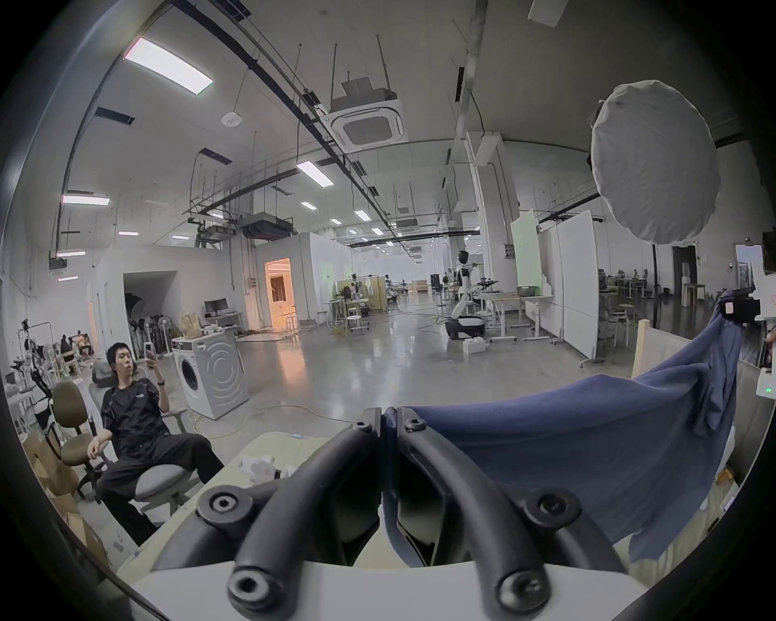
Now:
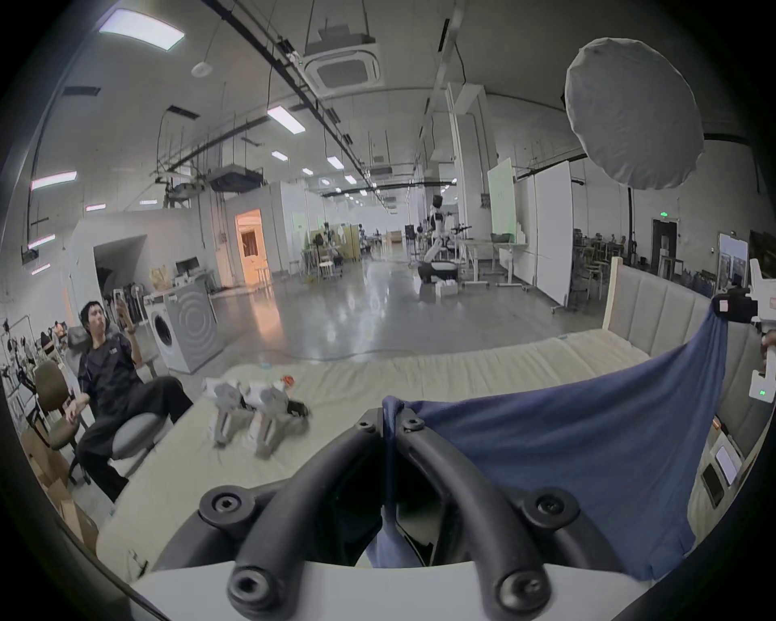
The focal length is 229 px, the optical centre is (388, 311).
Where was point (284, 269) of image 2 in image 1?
[312, 319]
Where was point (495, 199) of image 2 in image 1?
[520, 251]
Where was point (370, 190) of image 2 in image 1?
[396, 241]
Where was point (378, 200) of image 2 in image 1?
[404, 250]
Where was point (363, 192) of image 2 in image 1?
[389, 242]
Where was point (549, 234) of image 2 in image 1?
[574, 285]
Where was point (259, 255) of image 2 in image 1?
[287, 301]
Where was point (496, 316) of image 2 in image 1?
[523, 374]
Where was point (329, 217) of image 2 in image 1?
[356, 267]
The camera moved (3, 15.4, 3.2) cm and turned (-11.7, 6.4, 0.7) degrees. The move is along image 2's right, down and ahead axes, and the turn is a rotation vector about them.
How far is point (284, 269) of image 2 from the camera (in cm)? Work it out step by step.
Same point in image 1: (312, 319)
Lens distortion: too large to triangulate
Estimated depth ≈ 619.0 cm
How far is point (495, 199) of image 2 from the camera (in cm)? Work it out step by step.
Same point in image 1: (520, 251)
Lens distortion: too large to triangulate
Estimated depth ≈ 358.5 cm
